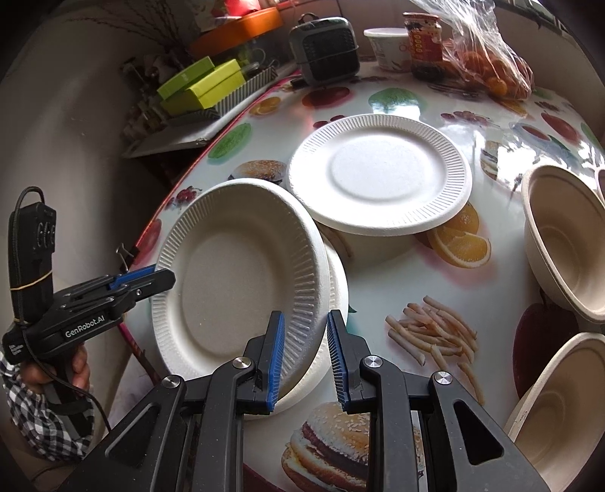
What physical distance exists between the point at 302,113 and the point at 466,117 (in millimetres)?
241

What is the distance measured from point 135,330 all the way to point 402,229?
11.86 inches

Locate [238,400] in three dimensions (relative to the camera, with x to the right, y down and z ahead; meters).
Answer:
(-0.021, 0.048, 0.065)

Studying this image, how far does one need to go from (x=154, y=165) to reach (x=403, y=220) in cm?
112.4

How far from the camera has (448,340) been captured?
122 millimetres

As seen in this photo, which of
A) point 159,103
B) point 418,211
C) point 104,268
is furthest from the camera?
point 104,268

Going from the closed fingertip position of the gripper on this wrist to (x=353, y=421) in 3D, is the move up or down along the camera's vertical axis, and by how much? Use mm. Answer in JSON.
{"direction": "down", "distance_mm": 67}

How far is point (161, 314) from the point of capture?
0.178m

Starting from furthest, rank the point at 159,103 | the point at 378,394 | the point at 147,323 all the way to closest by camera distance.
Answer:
1. the point at 159,103
2. the point at 147,323
3. the point at 378,394

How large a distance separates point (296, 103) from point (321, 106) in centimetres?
5.7

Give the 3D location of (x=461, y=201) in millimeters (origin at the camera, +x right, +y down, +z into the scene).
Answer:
(123, -43, 146)

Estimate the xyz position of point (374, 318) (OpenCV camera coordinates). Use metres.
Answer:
(0.049, 0.041, 0.147)

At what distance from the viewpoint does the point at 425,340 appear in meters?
0.129

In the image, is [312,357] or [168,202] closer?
[312,357]

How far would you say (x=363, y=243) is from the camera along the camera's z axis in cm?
17.6

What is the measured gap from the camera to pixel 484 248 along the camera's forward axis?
139mm

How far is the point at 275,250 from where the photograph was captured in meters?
0.156

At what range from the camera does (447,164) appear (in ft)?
0.575

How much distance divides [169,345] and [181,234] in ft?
0.327

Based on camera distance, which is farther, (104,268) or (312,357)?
(104,268)

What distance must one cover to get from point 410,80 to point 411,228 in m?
0.339

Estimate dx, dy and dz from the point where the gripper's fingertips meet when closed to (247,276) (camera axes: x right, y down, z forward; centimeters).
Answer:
(-4.0, -2.3, 3.4)

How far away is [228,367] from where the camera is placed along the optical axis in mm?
77

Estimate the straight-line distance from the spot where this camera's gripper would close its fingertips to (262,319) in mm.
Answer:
33

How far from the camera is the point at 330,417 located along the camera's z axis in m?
0.124

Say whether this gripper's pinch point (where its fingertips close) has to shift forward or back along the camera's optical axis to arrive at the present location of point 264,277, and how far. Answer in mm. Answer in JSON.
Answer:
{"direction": "forward", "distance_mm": 27}

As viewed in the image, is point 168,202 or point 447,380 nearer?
point 447,380
